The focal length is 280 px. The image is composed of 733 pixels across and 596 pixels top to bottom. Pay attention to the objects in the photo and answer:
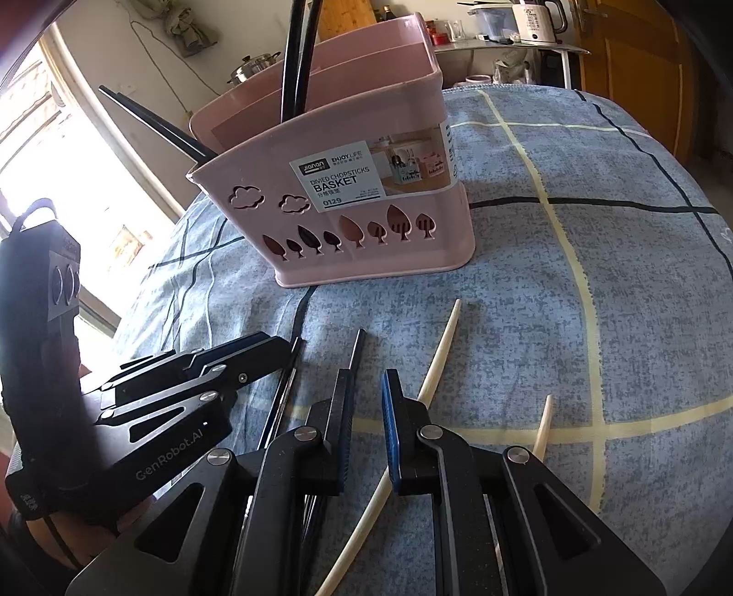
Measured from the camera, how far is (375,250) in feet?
0.549

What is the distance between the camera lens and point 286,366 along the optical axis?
0.531ft

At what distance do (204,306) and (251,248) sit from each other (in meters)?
0.071

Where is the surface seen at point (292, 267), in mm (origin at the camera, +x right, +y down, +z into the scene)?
(-51, -28, 194)

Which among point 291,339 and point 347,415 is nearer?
point 347,415

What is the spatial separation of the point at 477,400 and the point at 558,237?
114mm

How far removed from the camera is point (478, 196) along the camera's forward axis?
0.187m

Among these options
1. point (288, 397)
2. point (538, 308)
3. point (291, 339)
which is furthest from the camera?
point (291, 339)

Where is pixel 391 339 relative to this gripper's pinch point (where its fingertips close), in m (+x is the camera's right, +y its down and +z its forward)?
(0.013, -0.020, 0.021)

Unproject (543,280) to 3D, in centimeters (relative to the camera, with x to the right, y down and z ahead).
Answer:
(9.7, -1.5, 13.1)

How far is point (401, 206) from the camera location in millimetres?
136

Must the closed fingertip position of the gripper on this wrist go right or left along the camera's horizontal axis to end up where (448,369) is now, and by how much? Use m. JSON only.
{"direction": "right", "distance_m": 0.039}

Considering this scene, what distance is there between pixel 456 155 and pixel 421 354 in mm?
194

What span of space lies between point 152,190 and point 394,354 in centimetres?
150.4

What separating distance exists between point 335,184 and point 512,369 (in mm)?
122

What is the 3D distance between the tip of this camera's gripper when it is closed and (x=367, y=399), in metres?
0.012

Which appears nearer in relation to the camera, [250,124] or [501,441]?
[501,441]

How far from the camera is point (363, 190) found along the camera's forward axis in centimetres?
13.0

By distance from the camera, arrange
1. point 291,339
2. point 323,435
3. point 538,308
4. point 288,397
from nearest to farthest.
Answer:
point 323,435, point 538,308, point 288,397, point 291,339

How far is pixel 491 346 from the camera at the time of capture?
0.416 feet

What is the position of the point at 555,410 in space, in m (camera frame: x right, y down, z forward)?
(0.084, 0.045, 0.097)

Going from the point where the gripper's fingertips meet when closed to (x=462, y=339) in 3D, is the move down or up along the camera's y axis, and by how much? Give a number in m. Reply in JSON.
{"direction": "up", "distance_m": 0.021}

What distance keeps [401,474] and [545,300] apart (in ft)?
0.371

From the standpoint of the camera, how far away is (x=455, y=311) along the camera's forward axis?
14.1 cm

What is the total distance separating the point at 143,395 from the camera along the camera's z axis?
117 millimetres

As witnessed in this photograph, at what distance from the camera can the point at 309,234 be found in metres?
0.164

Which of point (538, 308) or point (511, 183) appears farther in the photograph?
point (511, 183)
